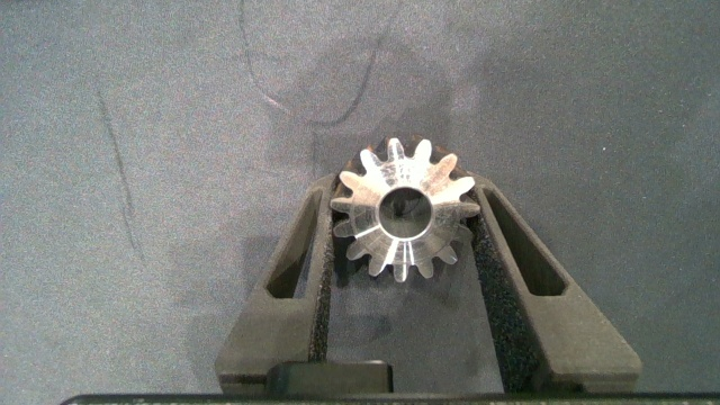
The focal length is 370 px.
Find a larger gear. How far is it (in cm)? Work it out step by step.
Pixel: (406, 208)
Edge pixels: (372, 274), (430, 145)
Apparent size = √((430 - 372)² + (274 - 145)²) = 141 px
Real size ≈ 3.9 cm
Distance from the camera = focal length × real size / apparent size = 370 × 3.9 / 141 = 10.2 cm
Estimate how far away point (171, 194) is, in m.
0.128
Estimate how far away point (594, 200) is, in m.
0.124
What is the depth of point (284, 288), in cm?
8.4
